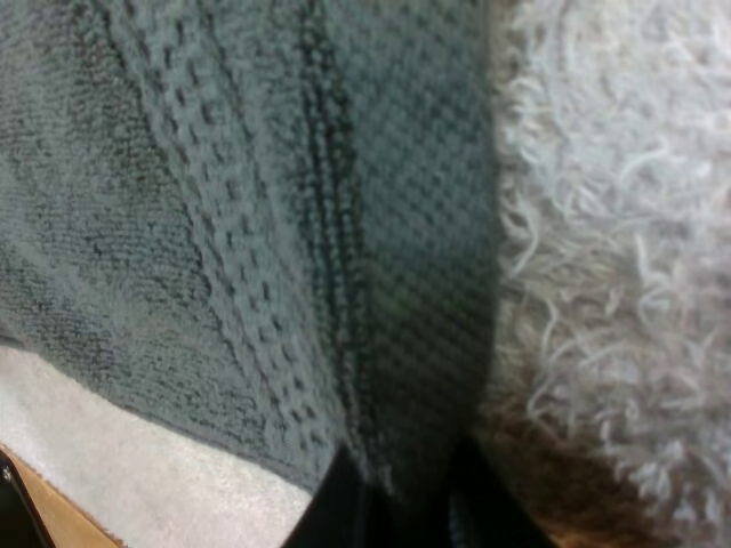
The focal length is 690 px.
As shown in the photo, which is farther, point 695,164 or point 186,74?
point 186,74

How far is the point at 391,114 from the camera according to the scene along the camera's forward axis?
0.097 metres

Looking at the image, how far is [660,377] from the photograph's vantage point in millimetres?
93

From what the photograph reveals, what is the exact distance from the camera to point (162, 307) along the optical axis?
7.18 inches

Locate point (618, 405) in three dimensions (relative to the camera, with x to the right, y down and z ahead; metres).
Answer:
(0.034, 0.017, 0.097)

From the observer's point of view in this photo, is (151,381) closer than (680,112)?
No

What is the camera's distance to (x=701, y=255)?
3.05 inches

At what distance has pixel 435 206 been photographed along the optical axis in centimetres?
9.9

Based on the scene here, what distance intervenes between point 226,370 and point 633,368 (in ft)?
0.358

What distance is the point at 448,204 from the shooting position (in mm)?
99

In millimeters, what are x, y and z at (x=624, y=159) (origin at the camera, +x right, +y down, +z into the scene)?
(28, -14, 79)

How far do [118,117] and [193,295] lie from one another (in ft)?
0.144

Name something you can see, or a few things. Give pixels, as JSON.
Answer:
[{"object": "towel", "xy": [250, 230]}]

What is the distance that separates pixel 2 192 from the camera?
0.234 metres

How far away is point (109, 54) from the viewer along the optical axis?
0.141 m

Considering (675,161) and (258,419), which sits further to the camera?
(258,419)

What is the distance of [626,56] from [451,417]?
0.059 meters
